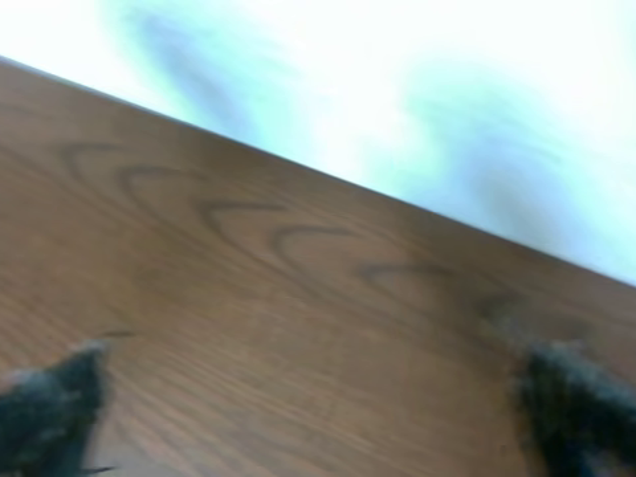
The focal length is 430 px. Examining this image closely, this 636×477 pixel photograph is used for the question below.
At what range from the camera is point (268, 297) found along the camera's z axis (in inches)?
18.00

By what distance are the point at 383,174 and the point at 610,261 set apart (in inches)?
10.24

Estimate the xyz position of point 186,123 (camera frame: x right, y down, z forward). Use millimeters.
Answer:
(-173, -150, 556)

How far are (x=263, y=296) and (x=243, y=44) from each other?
0.253 m

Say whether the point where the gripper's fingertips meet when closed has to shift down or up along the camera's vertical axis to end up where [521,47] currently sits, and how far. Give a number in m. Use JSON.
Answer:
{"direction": "up", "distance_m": 0.172}

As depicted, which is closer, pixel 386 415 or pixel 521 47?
pixel 521 47

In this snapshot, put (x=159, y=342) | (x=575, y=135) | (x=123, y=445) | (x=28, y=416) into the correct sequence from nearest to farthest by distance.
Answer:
1. (x=28, y=416)
2. (x=575, y=135)
3. (x=123, y=445)
4. (x=159, y=342)

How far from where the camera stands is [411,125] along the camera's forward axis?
414 millimetres

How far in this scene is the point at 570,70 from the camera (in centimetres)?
31.4

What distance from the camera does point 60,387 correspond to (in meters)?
0.077

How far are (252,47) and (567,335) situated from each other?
1.426 ft

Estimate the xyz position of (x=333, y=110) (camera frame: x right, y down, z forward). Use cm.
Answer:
(1.5, -13.0, 43.7)

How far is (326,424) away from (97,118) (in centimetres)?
47.0

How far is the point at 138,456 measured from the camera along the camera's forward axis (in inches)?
15.01

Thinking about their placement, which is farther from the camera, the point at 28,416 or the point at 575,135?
the point at 575,135

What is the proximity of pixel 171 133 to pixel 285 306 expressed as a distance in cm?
27.6

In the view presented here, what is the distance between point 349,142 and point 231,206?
155 millimetres

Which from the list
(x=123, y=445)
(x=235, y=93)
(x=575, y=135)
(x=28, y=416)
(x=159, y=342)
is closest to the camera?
(x=28, y=416)

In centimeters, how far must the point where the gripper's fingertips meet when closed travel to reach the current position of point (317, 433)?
33.9

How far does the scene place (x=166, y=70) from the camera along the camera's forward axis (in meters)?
0.484

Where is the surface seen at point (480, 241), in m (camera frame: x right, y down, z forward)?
(0.187, 0.004, 0.503)

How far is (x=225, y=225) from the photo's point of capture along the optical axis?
492 mm

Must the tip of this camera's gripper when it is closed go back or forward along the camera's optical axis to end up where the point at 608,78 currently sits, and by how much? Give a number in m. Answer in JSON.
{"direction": "forward", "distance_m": 0.214}

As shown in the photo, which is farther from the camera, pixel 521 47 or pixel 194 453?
pixel 194 453

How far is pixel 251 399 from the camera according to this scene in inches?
16.14

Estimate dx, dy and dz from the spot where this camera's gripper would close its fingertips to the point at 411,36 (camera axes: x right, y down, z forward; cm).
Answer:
(7.7, -19.2, 24.1)

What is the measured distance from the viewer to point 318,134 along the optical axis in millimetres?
479
